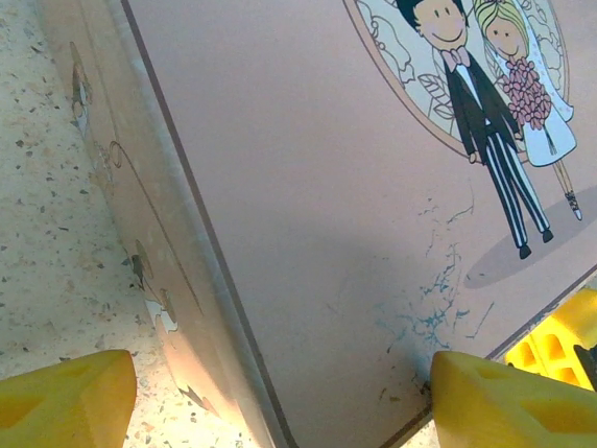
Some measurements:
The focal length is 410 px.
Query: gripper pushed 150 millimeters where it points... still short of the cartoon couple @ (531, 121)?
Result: Nope
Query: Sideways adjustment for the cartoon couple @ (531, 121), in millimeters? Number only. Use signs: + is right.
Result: +87
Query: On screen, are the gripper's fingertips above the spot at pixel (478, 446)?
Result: Yep
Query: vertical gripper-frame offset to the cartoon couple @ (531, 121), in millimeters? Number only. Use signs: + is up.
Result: +41
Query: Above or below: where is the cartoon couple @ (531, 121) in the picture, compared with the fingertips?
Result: Above
